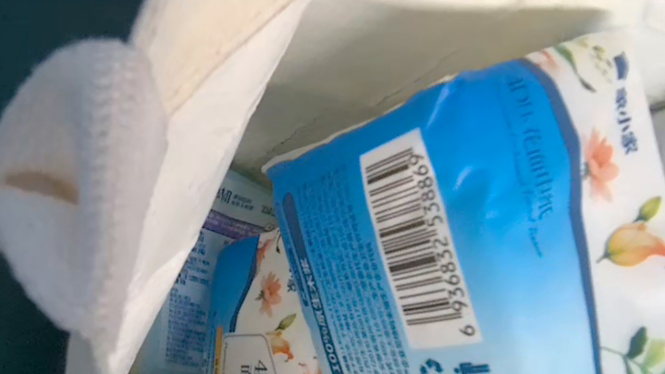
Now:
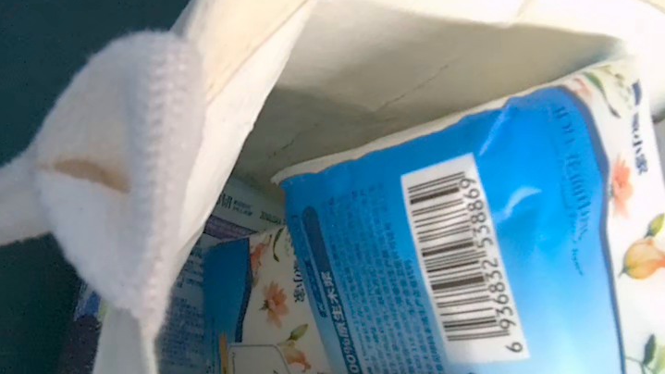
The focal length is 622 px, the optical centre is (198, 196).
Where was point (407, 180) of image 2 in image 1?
moved
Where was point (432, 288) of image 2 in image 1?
moved
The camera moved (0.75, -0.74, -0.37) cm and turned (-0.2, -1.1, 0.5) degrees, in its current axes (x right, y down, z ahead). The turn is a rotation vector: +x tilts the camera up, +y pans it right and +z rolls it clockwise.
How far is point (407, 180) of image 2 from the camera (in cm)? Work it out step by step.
Match in image 1: it moved, so can't triangulate
Estimated depth ≈ 15.9 cm
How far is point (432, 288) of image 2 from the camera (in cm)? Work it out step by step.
Match in image 1: it moved, so can't triangulate
Estimated depth ≈ 15.9 cm
